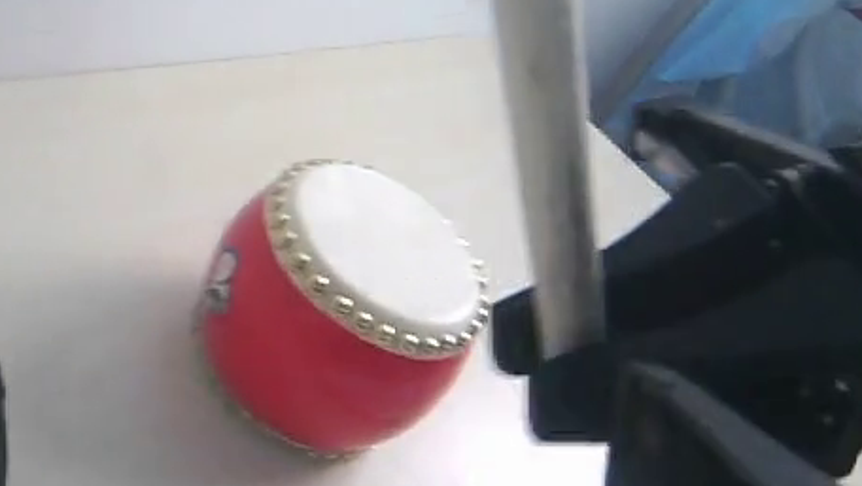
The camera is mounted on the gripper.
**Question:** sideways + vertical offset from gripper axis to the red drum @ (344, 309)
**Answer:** right by 1.4 centimetres, down by 12.6 centimetres

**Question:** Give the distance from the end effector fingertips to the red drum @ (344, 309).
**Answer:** approx. 29.0 centimetres

